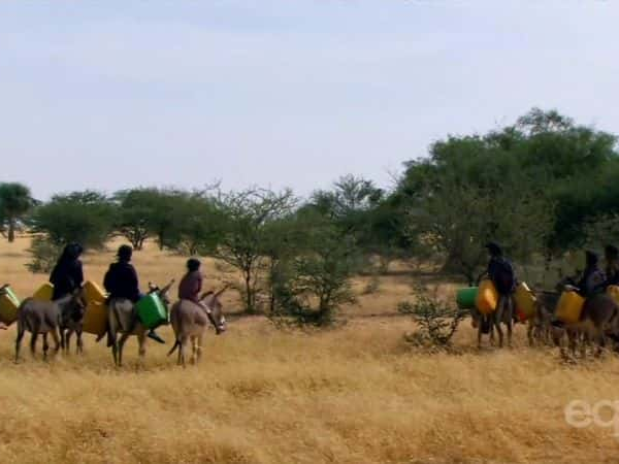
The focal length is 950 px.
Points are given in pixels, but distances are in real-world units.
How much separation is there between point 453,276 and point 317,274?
10.2m

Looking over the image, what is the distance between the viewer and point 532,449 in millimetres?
9013

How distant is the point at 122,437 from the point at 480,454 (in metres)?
3.47

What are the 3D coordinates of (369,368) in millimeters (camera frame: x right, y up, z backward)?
(849, -1923, -13340)

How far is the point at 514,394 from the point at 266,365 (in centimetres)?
386

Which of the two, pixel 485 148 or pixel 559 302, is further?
pixel 485 148

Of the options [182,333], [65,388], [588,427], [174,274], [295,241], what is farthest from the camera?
[174,274]

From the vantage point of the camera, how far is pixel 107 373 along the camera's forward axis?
13.3m

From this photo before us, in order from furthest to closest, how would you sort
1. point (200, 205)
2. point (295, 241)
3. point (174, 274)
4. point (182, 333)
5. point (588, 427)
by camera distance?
1. point (200, 205)
2. point (174, 274)
3. point (295, 241)
4. point (182, 333)
5. point (588, 427)

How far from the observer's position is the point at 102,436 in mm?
9404

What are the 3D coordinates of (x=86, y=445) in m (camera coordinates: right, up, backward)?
(-2.17, -2.08, -9.18)

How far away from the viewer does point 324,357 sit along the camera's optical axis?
49.7ft

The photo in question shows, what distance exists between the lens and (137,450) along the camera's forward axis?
29.6 feet

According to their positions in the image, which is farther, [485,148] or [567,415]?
[485,148]

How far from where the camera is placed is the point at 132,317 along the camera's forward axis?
601 inches

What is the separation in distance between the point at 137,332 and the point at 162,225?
40209 mm

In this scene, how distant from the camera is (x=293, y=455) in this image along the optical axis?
29.1 ft

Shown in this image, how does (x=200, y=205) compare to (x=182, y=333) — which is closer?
(x=182, y=333)

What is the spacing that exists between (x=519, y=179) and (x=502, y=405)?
80.8ft

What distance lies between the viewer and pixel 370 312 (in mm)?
25711

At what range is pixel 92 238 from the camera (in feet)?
158

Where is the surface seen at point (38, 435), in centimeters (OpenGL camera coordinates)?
(-271, -204, -946)

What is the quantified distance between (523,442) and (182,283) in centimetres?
741
